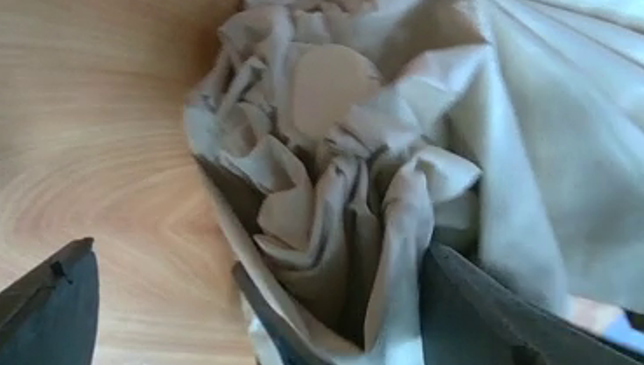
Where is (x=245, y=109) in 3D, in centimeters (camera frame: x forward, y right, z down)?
(15.2, -1.6, -1.5)

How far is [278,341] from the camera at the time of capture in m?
0.210

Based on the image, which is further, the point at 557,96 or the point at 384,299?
the point at 557,96

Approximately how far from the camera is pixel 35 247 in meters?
0.171

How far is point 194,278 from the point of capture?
0.223 meters

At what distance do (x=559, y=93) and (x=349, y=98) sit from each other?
6.2 cm

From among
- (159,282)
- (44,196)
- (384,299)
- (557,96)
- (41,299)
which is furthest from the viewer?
(159,282)

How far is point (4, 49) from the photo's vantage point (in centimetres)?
13.4

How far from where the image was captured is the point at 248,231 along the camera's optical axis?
0.158m

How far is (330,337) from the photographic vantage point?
0.147 m

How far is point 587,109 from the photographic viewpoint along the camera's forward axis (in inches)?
7.35

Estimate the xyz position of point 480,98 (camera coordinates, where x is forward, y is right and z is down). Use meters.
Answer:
(0.167, 0.034, -0.018)

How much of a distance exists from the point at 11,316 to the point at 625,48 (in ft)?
0.531

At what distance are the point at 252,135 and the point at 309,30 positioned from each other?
0.082 ft

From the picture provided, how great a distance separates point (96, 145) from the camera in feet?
0.538

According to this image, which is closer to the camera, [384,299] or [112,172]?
[384,299]

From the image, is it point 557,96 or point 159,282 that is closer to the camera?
point 557,96

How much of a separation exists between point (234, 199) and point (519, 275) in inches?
2.85

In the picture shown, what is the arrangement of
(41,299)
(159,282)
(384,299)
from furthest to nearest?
(159,282) → (384,299) → (41,299)

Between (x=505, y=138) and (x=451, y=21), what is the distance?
30 millimetres

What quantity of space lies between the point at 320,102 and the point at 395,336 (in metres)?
0.047

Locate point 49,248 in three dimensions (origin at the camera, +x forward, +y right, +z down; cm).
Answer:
(17.5, -6.5, 1.6)

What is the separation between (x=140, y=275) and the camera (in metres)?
0.205
